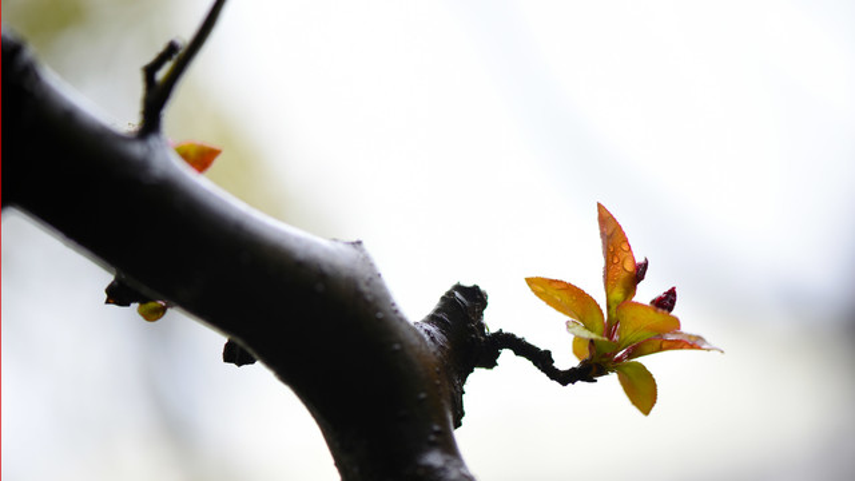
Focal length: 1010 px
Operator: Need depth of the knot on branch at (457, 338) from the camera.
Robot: 203 mm
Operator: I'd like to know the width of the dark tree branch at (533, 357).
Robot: 4 mm
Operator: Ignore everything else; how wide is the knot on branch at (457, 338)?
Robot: 13 mm
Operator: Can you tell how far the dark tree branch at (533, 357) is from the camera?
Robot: 220 mm
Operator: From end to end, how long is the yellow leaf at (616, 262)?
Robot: 26 mm
